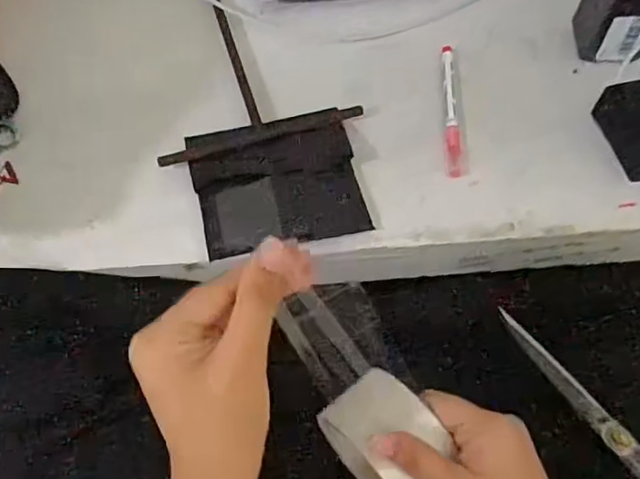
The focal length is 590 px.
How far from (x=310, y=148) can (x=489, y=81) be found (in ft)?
0.589

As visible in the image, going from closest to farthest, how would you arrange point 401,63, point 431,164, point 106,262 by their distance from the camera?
point 106,262 → point 431,164 → point 401,63

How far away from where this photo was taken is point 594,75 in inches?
21.39

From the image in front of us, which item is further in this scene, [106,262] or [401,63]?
[401,63]

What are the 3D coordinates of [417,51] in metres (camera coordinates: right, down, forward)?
(0.090, -0.179, 0.563)

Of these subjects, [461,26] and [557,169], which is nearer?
[557,169]

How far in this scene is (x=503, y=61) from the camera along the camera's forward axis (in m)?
0.554

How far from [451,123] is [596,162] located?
0.121 meters

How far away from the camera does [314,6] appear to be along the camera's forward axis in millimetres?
595

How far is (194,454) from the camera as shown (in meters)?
0.258

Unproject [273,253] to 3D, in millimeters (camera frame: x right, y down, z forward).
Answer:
(-23, 6, 274)

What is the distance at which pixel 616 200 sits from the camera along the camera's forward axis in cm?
49.5

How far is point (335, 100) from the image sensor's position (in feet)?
1.761

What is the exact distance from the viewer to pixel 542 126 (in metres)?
0.528

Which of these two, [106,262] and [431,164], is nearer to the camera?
[106,262]

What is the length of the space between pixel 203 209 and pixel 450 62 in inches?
10.36

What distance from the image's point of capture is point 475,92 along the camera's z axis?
1.771 ft

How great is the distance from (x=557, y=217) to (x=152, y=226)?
1.060ft

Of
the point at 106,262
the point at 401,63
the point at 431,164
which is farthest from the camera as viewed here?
the point at 401,63

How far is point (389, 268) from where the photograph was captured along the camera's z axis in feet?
1.595

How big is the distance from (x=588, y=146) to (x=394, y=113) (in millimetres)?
163

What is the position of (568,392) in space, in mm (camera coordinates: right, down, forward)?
(182, 112, 465)

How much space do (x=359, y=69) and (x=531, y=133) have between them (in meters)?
0.164
